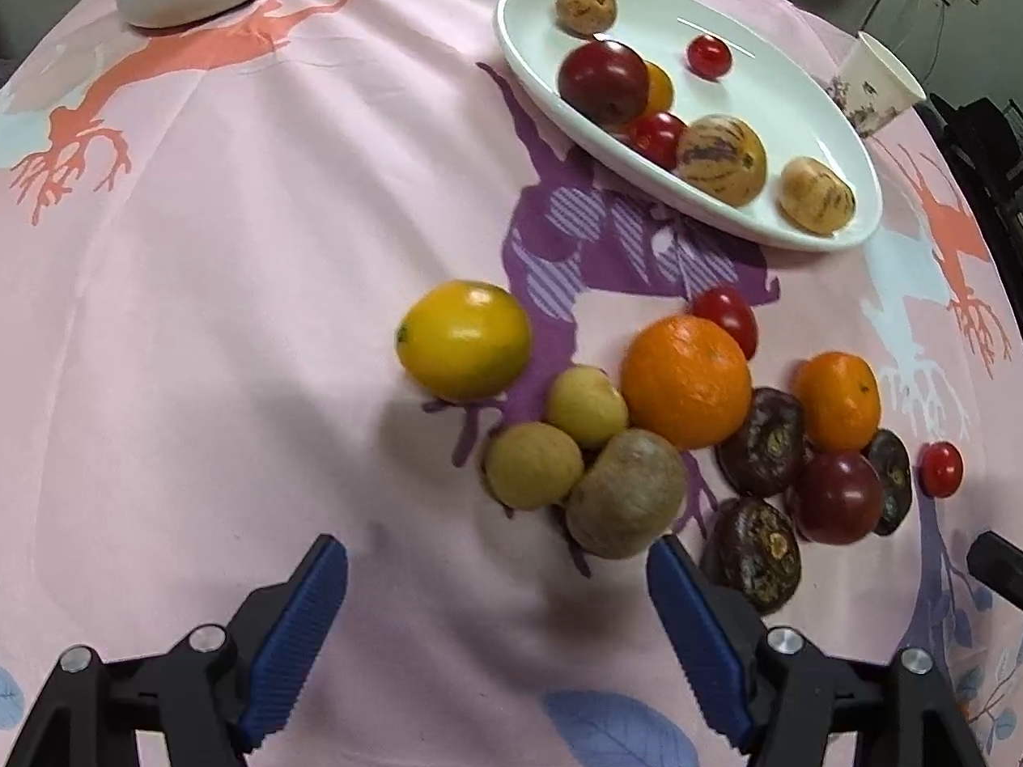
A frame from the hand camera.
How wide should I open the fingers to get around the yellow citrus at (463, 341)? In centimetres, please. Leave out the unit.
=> 4
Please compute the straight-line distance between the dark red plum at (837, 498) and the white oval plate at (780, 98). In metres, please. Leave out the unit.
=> 0.30
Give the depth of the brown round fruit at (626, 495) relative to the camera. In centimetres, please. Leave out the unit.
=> 14
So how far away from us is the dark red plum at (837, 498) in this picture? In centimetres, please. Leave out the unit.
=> 15
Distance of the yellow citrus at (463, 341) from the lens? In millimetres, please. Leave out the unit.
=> 143
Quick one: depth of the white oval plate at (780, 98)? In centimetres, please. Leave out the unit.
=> 27
